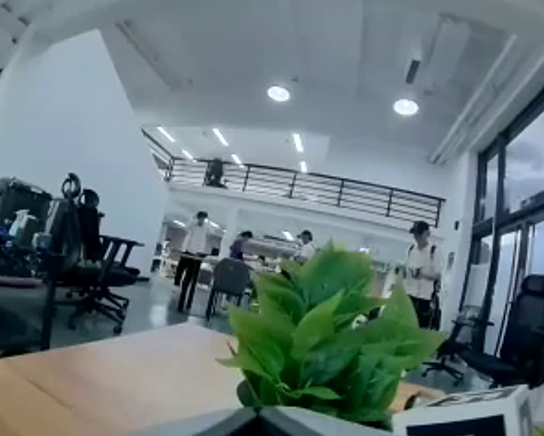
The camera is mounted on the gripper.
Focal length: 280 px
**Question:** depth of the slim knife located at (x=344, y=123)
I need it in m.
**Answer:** I'd need a view that shows the slim knife, and this one doesn't.

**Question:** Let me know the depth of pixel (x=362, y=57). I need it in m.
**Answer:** about 5.05 metres

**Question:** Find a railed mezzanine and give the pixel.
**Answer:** (x=315, y=194)

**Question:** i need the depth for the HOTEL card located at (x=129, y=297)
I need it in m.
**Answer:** I can't spot any HOTEL card.

